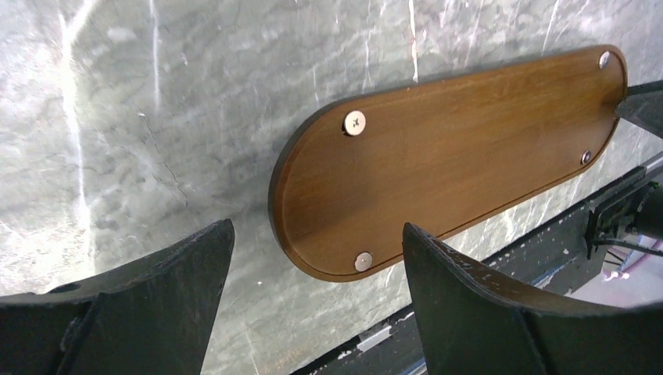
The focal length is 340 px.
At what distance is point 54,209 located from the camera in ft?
0.45

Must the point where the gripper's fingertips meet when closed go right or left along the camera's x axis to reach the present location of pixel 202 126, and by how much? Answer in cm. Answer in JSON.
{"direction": "left", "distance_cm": 5.2}

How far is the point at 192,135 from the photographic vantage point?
153mm

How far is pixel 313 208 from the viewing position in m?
0.16

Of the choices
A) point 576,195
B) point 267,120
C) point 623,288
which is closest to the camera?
point 267,120

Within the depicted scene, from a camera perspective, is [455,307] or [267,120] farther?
[267,120]

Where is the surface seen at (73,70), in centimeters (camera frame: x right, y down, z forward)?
(-9.7, -4.5, 12.6)

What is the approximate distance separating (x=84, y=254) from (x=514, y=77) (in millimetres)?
244

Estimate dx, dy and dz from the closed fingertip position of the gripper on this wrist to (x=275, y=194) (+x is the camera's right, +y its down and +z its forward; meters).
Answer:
(-0.019, -0.015, 0.002)

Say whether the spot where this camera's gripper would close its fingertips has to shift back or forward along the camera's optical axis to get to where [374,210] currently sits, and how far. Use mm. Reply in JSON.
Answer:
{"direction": "forward", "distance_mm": 32}

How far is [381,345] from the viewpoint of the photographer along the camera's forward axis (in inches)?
10.43

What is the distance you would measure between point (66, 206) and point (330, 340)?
17.8cm

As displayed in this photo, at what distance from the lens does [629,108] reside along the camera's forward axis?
248mm

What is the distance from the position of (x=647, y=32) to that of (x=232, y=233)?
415mm

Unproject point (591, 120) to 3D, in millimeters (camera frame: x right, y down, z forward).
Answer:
(205, -54, 262)

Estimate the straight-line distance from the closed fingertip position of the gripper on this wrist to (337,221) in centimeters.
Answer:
2.3

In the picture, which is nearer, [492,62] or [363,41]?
[363,41]

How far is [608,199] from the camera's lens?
1.253 ft

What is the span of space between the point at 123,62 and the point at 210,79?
33 mm

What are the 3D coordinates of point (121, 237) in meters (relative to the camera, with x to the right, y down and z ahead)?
(-0.095, 0.022, 0.151)

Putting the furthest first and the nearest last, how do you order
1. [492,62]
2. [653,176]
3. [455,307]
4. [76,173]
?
[653,176]
[492,62]
[76,173]
[455,307]

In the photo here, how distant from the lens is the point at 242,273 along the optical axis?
187 millimetres

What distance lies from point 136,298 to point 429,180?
0.16 metres

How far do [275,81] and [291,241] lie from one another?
3.04 inches

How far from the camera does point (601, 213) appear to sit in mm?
367

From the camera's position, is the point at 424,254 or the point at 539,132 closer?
the point at 424,254

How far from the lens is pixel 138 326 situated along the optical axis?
0.08 m
